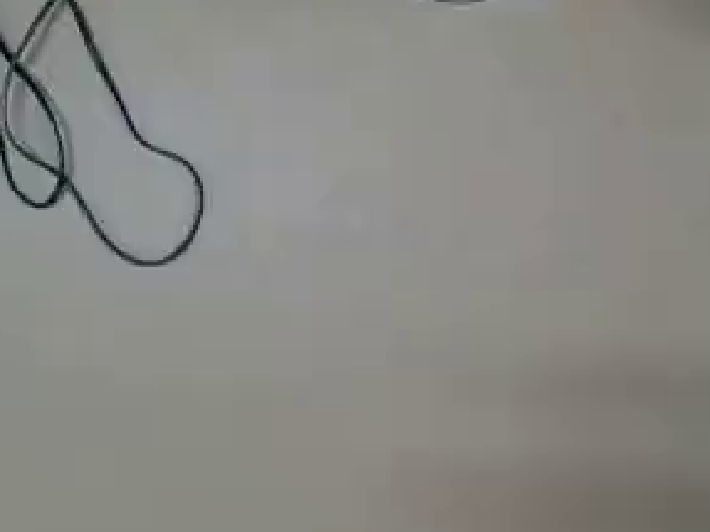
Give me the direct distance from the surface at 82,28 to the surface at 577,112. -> 0.337 meters
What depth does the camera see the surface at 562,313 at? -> 0.633 meters
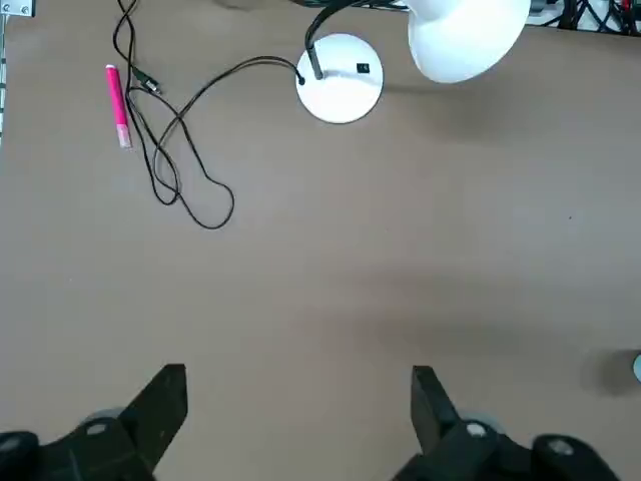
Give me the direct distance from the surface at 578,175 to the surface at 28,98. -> 0.922 meters
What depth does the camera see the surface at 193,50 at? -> 0.637 meters
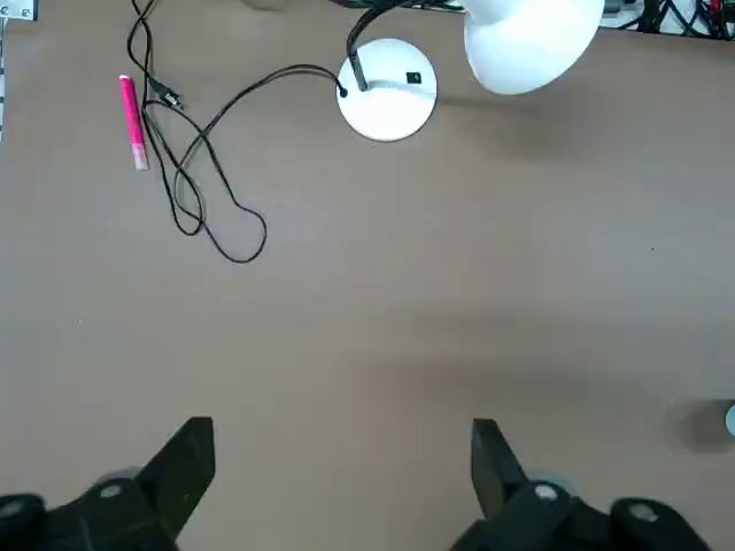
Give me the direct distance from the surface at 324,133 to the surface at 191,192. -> 0.211 meters
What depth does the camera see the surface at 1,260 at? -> 0.657 meters
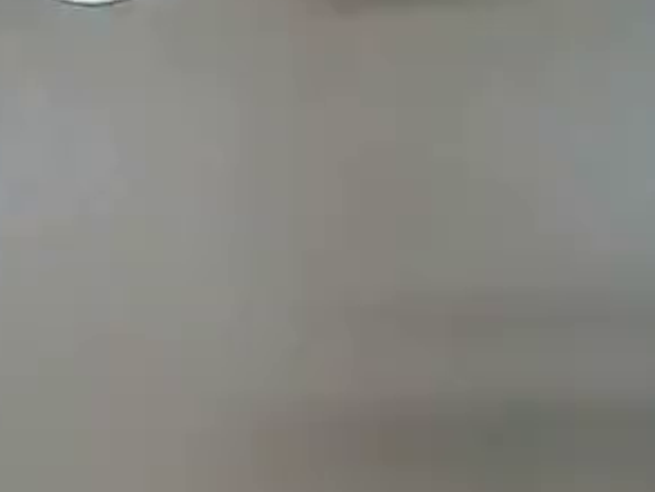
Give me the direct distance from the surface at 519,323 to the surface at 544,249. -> 0.055 meters
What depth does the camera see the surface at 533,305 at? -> 0.637 meters
